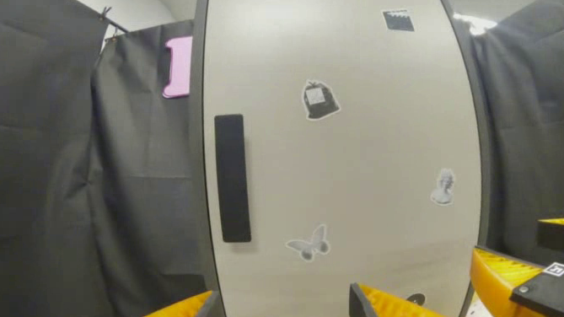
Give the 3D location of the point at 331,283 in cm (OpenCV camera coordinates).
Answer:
(6.4, 18.3, 30.9)

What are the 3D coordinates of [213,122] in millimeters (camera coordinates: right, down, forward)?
(-82, -48, 312)

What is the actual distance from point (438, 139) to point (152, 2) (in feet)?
9.196

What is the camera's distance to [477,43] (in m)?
0.888

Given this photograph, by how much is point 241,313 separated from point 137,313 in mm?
991

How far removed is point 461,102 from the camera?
0.328 metres

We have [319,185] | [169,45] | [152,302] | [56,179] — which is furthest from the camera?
[169,45]

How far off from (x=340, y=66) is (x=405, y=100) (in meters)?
0.100

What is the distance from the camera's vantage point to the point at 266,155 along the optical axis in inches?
12.27

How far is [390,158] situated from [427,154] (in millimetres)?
58

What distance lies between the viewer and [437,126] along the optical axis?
1.061 feet

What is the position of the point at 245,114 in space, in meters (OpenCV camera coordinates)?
(-0.043, -0.059, 0.313)

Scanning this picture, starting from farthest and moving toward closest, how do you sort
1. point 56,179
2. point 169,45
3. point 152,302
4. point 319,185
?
point 169,45
point 152,302
point 56,179
point 319,185

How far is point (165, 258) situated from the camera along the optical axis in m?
0.938

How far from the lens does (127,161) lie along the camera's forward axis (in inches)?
38.51

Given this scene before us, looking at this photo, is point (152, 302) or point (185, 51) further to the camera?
point (185, 51)

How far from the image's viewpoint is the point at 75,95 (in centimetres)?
89.0

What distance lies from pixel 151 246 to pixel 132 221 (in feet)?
0.451

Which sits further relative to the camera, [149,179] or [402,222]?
[149,179]

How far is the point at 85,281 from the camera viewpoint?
2.440 ft

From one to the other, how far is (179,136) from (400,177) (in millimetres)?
935

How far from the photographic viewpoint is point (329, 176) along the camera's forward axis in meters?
0.313

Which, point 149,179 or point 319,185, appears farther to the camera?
point 149,179
